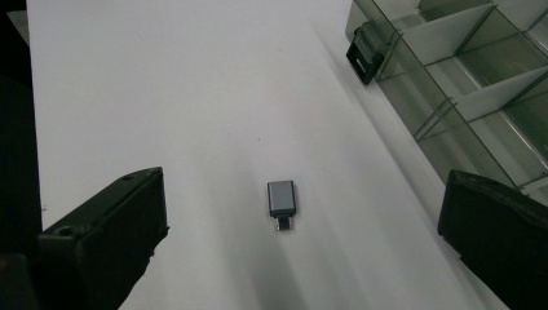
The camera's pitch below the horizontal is 66°.
